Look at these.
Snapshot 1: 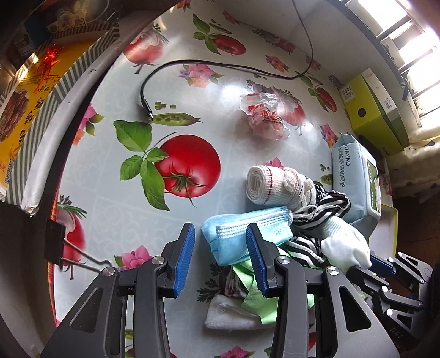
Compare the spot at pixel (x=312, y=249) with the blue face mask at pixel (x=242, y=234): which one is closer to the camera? the blue face mask at pixel (x=242, y=234)
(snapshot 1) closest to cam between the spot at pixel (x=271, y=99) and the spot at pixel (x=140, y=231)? the spot at pixel (x=140, y=231)
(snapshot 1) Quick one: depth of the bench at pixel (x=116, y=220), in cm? 14.0 centimetres
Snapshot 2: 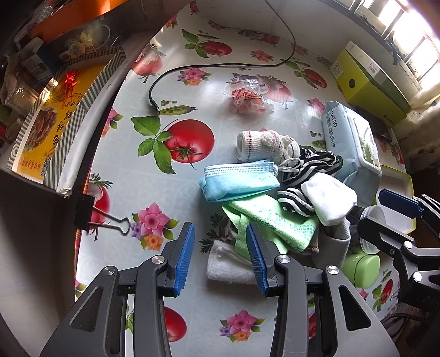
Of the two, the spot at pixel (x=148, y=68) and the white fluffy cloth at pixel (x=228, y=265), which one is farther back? the spot at pixel (x=148, y=68)
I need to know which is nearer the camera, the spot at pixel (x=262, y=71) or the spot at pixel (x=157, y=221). the spot at pixel (x=157, y=221)
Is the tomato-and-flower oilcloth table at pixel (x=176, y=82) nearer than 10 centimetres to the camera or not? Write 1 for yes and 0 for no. 0
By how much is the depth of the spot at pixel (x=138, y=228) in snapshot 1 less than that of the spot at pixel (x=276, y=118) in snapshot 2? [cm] 10.1 centimetres
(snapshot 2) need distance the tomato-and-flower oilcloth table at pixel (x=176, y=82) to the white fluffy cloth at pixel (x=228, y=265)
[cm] 28.4 centimetres
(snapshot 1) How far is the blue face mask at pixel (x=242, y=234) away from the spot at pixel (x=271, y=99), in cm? 18.0 centimetres
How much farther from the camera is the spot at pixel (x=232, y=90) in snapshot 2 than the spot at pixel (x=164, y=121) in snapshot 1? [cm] 5.6 centimetres
